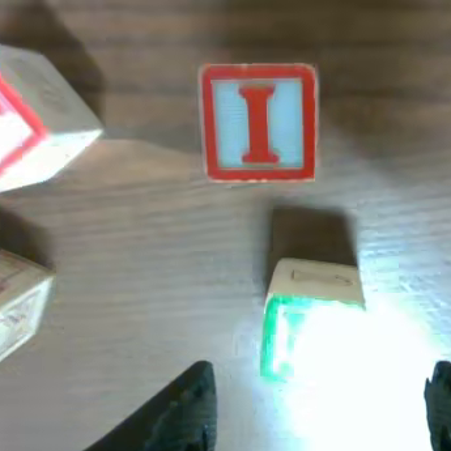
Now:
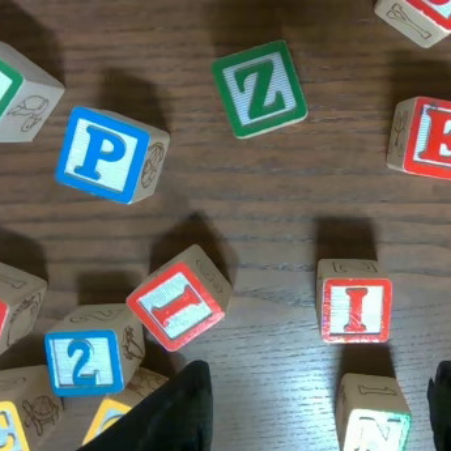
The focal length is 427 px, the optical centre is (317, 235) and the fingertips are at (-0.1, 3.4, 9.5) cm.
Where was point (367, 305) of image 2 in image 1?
[278, 114]
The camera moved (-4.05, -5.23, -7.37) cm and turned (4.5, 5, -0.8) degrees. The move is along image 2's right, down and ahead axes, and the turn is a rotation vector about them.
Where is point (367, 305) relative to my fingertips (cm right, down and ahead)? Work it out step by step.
In image 1: (278, 114)
Lens distortion: small
With the camera's turn undone = (278, 114) rotated by (-4.5, -5, 0.8) degrees = (243, 148)
Parallax in y = 148 - 305 = -157 px
Pixels from centre = 148 - 235 = -87 px
Depth = (focal length * move down - pixels from centre * move ahead) / parallax = (427 * (-5.23) - (-87) * (-7.37)) / (-157) = (-2233.21 - 641.19) / (-157) = -2874.4 / (-157) = 18.3 cm
Right of the camera = (x - centre x) * depth / focal length = (367 - 317) * 18.3 / 427 = 2.1 cm
Down from the camera = (y - centre y) * depth / focal length = (305 - 235) * 18.3 / 427 = 3.0 cm
From the fingertips = (right, down, depth) - fingertips = (2.1, 3.0, 18.3) - (-0.1, 3.4, 9.5) = (2.2, -0.4, 8.8) cm
Between the fingers? no
